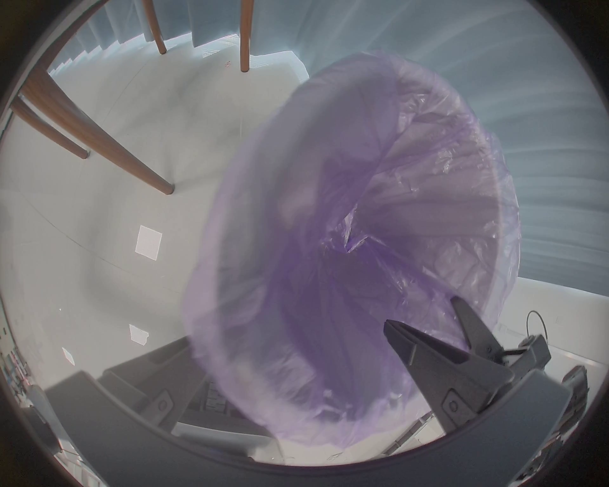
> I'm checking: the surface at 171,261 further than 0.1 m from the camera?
yes
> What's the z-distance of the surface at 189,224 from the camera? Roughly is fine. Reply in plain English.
The camera is separated from the surface at 189,224 by 0.35 m.
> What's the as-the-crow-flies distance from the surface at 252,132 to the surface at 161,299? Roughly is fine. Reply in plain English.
The estimated distance from the surface at 161,299 to the surface at 252,132 is 0.51 m.
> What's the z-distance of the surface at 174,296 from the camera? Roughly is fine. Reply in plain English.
From where the picture was taken, the surface at 174,296 is about 0.35 m away.
